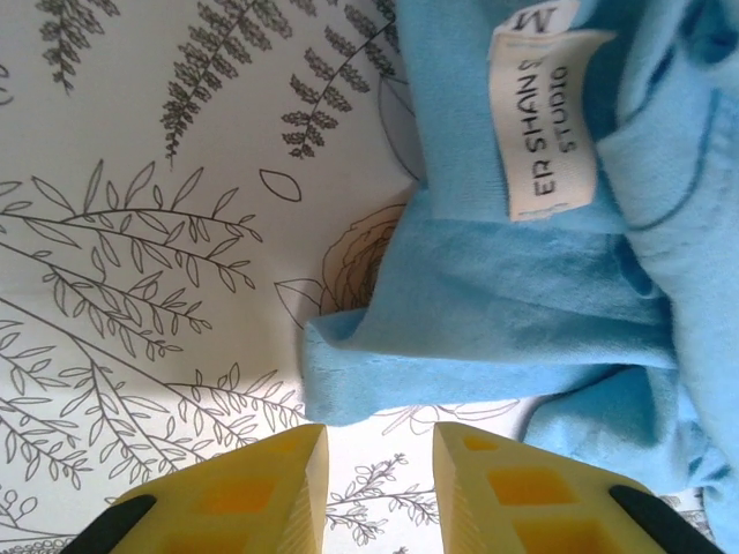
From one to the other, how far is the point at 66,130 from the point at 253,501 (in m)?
0.07

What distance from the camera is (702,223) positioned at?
0.228ft

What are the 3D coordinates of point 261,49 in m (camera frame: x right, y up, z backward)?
(-0.019, 0.040, -0.077)

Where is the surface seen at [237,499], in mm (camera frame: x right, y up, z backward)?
(-22, -36, -72)

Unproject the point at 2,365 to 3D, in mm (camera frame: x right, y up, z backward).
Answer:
(-71, -17, -85)

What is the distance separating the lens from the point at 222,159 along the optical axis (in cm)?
8.3

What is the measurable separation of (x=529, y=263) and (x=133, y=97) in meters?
0.09

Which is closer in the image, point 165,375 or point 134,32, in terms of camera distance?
point 134,32

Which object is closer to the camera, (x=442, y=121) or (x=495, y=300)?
(x=442, y=121)

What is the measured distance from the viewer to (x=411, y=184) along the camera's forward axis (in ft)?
0.31

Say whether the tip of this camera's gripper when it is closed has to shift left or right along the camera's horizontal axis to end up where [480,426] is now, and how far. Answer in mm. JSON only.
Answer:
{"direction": "right", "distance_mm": 29}

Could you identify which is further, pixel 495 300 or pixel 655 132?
pixel 495 300

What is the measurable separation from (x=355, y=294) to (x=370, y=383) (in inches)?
0.89

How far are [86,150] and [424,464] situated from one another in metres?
0.11

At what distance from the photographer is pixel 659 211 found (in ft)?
0.23

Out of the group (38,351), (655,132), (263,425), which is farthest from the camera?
(263,425)

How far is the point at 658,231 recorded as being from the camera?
0.07m

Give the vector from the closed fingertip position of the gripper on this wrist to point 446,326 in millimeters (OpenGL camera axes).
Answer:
(14, 24, -4)

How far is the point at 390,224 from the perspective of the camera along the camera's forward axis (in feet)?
0.32

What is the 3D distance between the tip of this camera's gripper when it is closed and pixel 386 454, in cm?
3.3

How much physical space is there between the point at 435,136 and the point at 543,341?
0.180 feet

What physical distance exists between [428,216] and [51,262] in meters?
0.07

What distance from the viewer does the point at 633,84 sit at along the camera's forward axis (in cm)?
6.0

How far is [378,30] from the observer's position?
0.08m

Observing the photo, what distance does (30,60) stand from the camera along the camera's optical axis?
2.73 inches

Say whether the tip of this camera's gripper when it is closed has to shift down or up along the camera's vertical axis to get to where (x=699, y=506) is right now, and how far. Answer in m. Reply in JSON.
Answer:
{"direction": "down", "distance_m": 0.059}

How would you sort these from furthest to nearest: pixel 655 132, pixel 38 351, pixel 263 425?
pixel 263 425 > pixel 38 351 > pixel 655 132
